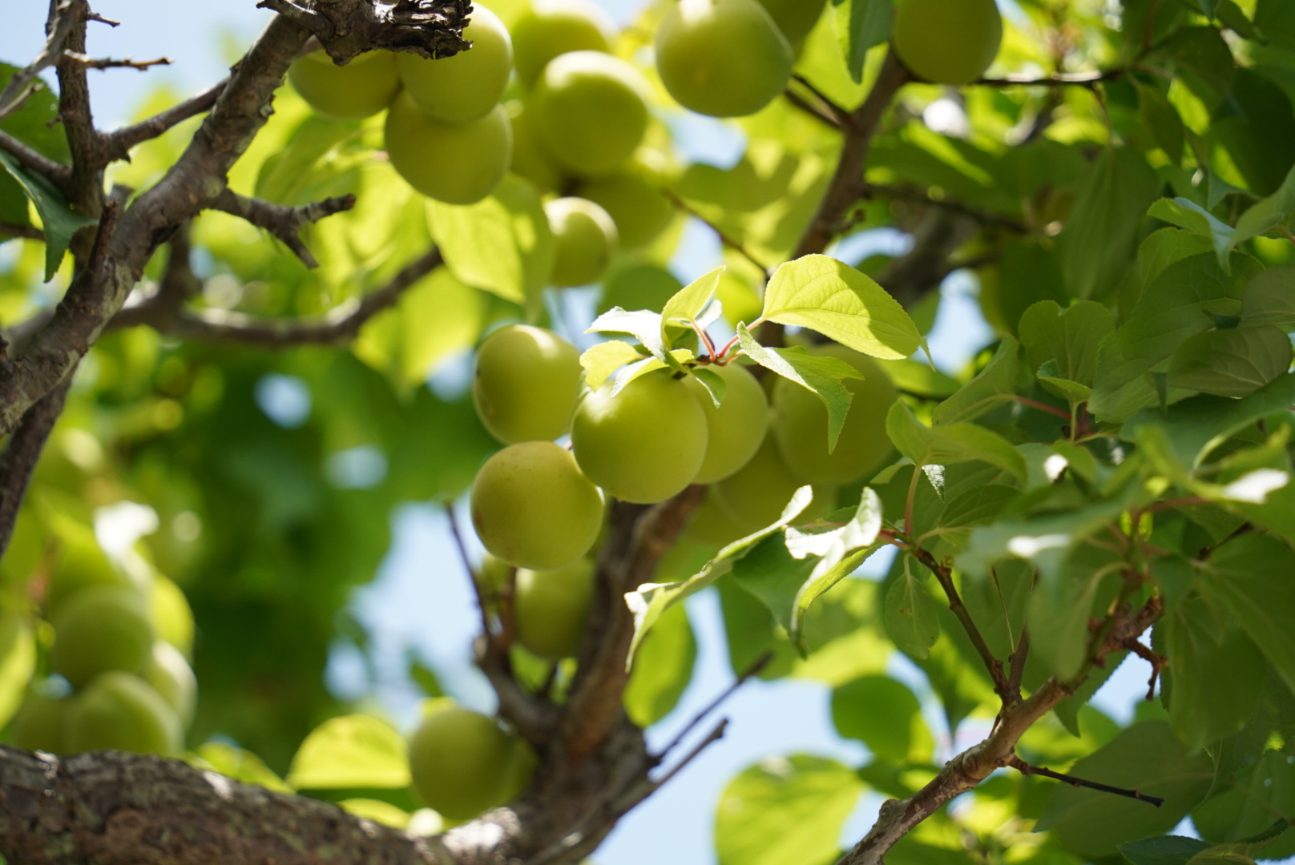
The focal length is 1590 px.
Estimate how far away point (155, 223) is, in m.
0.439
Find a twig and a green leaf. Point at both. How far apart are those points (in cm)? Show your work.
Twig: pixel (1080, 781), depth ≈ 40.3 cm
Green leaf: pixel (841, 307), depth ≈ 40.6 cm
Difference in the image plane ≈ 13.5 cm
Depth difference = 40.6 - 40.3 = 0.3 cm
Total distance = √(difference in the image plane² + depth difference²) = √(13.5² + 0.3²) = 13.5 cm
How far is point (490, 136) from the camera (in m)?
0.508
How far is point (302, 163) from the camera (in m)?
0.547
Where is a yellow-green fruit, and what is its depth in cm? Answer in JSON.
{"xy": [813, 424], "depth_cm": 50.8}
